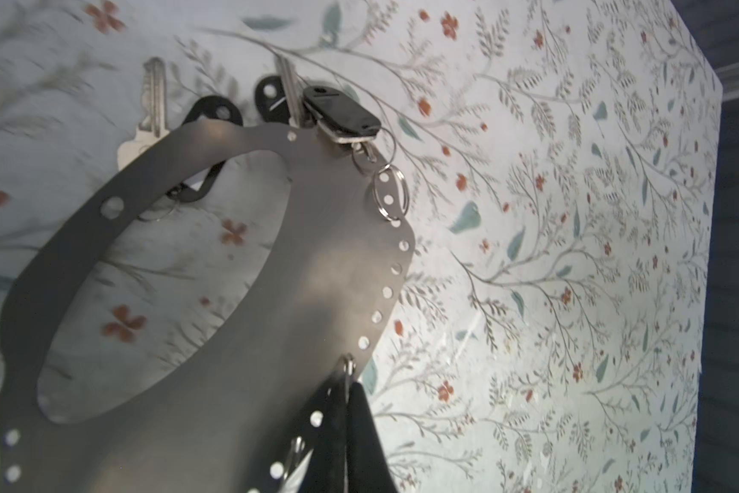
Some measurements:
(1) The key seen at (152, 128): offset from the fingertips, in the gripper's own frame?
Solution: Left: 8.0 cm, up: 7.1 cm and forward: 6.7 cm.
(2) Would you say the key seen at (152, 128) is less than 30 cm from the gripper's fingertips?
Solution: Yes.
